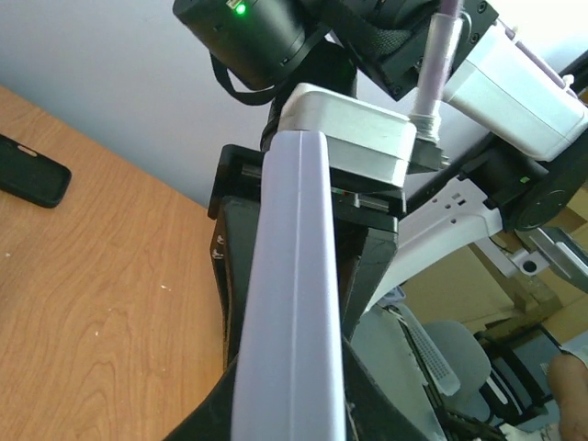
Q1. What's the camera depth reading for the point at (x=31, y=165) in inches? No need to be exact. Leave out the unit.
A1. 16

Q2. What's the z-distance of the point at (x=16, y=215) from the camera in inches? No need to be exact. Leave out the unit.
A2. 15

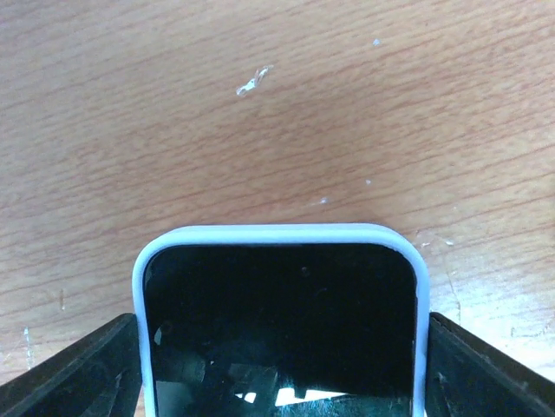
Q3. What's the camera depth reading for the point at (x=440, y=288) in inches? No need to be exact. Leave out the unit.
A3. 4

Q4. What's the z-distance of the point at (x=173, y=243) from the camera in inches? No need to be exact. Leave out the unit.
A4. 3

